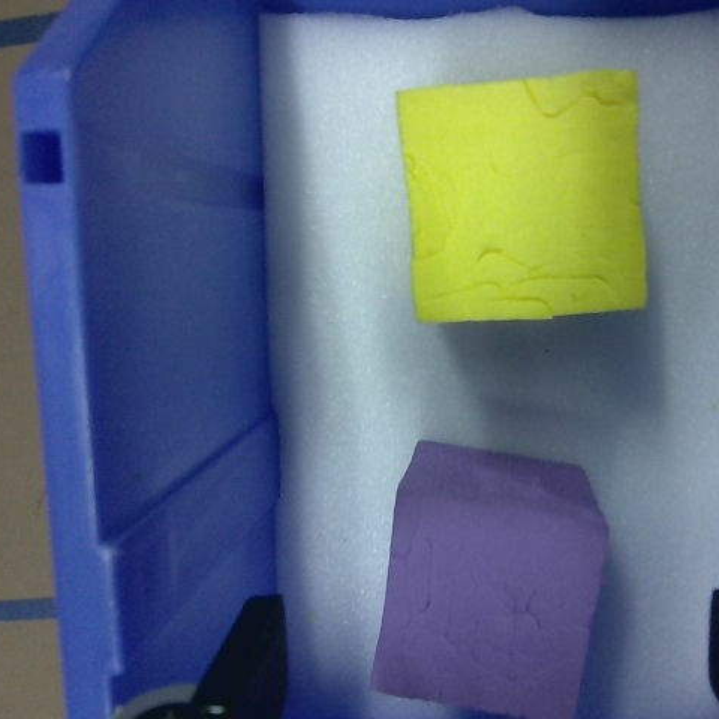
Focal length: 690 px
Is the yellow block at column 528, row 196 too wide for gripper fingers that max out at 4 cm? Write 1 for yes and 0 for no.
1

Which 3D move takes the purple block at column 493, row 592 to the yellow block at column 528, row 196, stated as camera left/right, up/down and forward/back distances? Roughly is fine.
1 cm right; 11 cm up; 1 cm back.

